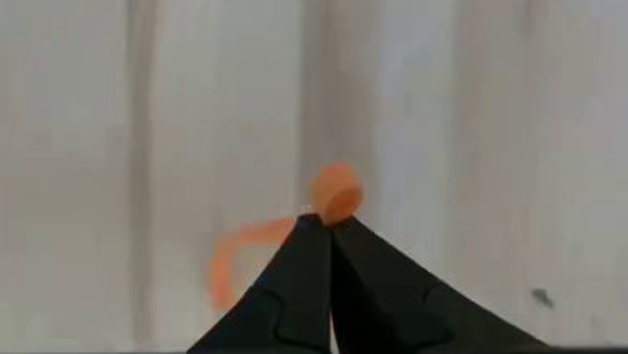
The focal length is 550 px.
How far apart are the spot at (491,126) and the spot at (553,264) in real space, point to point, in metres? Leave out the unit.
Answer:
0.050
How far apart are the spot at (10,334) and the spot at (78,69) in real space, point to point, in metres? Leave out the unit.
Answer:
0.075
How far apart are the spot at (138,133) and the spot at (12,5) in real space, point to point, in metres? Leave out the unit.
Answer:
0.045
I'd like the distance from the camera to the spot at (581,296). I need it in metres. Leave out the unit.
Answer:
0.186
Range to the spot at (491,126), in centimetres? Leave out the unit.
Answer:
16.7
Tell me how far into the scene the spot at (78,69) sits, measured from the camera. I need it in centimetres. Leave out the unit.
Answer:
13.7
